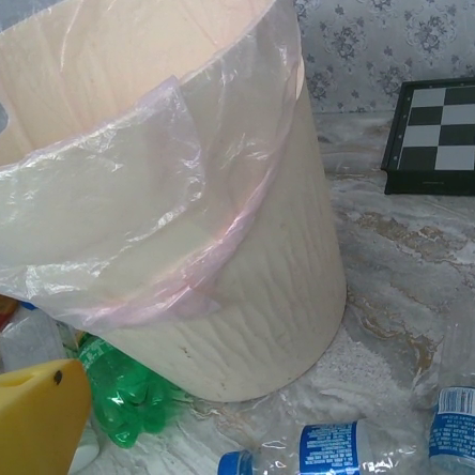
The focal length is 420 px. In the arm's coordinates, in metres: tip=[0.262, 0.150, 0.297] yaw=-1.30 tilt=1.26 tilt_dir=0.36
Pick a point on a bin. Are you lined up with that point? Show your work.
Bin: pixel (146, 201)
Going straight down, the gripper lands: below the image
Error right in the image ≈ -0.065 m
Error up in the image ≈ 0.091 m
Image right, in the arm's axes = (cos(yaw), sin(yaw)) = (cos(-1.30), sin(-1.30)) = (0.267, -0.964)
Image up, in the arm's axes = (-sin(yaw), cos(yaw)) = (0.964, 0.267)
Move = error right × image right + error up × image up = -0.065 × (0.267, -0.964) + 0.091 × (0.964, 0.267) = (0.070, 0.087) m
Goal = tip + move = (0.262, 0.150) + (0.070, 0.087) = (0.332, 0.237) m
Length of the move = √(0.070² + 0.087²) = 0.112 m
Lined up (within 0.02 m)? 0.112 ≥ 0.02, so no
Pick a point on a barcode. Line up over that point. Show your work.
Barcode: pixel (457, 400)
Going straight down, the gripper lands: below the image
Error right in the image ≈ 0.053 m
Error up in the image ≈ 0.075 m
Image right, in the arm's axes = (cos(yaw), sin(yaw)) = (cos(-1.30), sin(-1.30)) = (0.267, -0.964)
Image up, in the arm's axes = (-sin(yaw), cos(yaw)) = (0.964, 0.267)
Move = error right × image right + error up × image up = 0.053 × (0.267, -0.964) + 0.075 × (0.964, 0.267) = (0.086, -0.031) m
Goal = tip + move = (0.262, 0.150) + (0.086, -0.031) = (0.348, 0.119) m
Length of the move = √(0.086² + (-0.031)²) = 0.091 m
Already lined up (within 0.02 m)? 0.091 ≥ 0.02, so no
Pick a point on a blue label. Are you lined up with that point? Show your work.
Blue label: pixel (326, 445)
Going straight down, the gripper lands: below the image
Error right in the image ≈ -0.040 m
Error up in the image ≈ 0.056 m
Image right, in the arm's axes = (cos(yaw), sin(yaw)) = (cos(-1.30), sin(-1.30)) = (0.267, -0.964)
Image up, in the arm's axes = (-sin(yaw), cos(yaw)) = (0.964, 0.267)
Move = error right × image right + error up × image up = -0.040 × (0.267, -0.964) + 0.056 × (0.964, 0.267) = (0.043, 0.054) m
Goal = tip + move = (0.262, 0.150) + (0.043, 0.054) = (0.305, 0.204) m
Length of the move = √(0.043² + 0.054²) = 0.069 m
Lined up (within 0.02 m)? 0.069 ≥ 0.02, so no
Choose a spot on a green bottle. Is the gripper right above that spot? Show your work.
Green bottle: pixel (136, 400)
Going straight down, the gripper lands: below the image
Error right in the image ≈ -0.201 m
Error up in the image ≈ 0.107 m
Image right, in the arm's axes = (cos(yaw), sin(yaw)) = (cos(-1.30), sin(-1.30)) = (0.267, -0.964)
Image up, in the arm's axes = (-sin(yaw), cos(yaw)) = (0.964, 0.267)
Move = error right × image right + error up × image up = -0.201 × (0.267, -0.964) + 0.107 × (0.964, 0.267) = (0.049, 0.222) m
Goal = tip + move = (0.262, 0.150) + (0.049, 0.222) = (0.311, 0.372) m
Length of the move = √(0.049² + 0.222²) = 0.227 m
Lined up (within 0.02 m)? 0.227 ≥ 0.02, so no
